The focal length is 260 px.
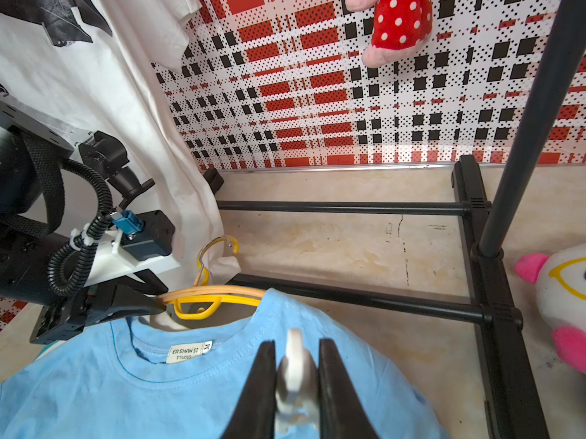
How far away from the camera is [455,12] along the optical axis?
0.373 meters

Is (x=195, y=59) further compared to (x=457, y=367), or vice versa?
(x=195, y=59)

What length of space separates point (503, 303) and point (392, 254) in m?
0.148

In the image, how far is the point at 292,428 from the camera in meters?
0.063

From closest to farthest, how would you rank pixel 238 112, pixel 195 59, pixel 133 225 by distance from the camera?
1. pixel 133 225
2. pixel 195 59
3. pixel 238 112

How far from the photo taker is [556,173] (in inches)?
16.65

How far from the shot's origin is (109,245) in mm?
208

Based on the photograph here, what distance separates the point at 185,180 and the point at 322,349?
40.9 centimetres

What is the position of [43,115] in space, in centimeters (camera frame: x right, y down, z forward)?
(-31.5, -12.3, 32.7)

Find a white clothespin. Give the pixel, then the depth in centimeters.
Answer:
[294,365], 8.0 centimeters

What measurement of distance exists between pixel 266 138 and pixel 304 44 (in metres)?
0.231

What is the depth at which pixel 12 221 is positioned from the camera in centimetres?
19.6

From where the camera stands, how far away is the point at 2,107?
17.8 cm

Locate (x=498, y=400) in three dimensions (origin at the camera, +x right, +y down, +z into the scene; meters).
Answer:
(0.195, 0.161, 0.248)

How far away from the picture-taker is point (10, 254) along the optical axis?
7.77 inches

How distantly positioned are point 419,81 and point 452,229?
0.820ft

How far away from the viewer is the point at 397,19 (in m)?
0.312

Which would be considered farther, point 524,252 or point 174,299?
point 524,252
